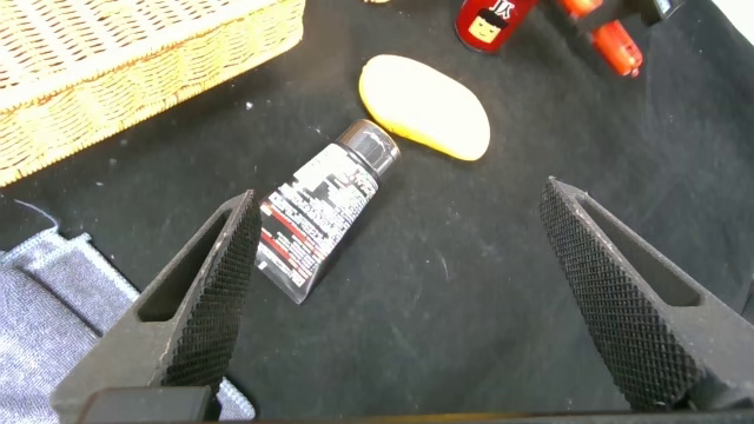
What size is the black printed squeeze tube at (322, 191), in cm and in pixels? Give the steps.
True size ≈ 13.1 cm
Opposite edges: (267, 275), (369, 121)
Size in the image = √((369 − 267)² + (275 − 121)²) = 185 px
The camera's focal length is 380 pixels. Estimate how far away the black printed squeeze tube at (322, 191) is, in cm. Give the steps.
Depth = focal length × true size ÷ size in the image = 380 × 13.1 ÷ 185 = 26.9 cm
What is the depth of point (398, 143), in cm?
32.6
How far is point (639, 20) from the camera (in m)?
0.50
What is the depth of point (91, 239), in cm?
23.9
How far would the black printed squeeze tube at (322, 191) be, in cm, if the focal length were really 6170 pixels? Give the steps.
Depth = focal length × true size ÷ size in the image = 6170 × 13.1 ÷ 185 = 436.9 cm
